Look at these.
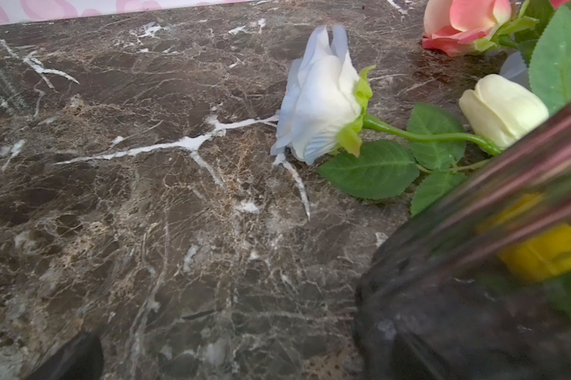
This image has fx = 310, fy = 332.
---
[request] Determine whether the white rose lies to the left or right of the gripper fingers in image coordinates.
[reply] right
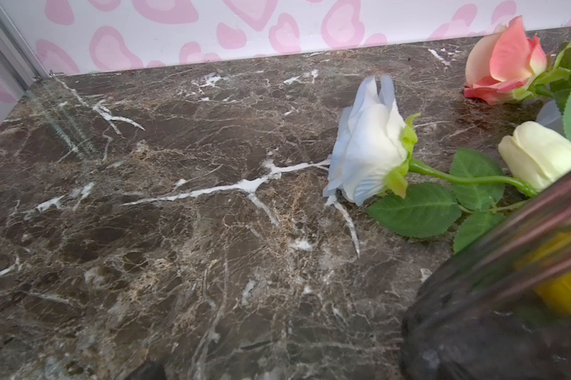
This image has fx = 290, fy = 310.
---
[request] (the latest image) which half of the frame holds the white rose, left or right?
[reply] right
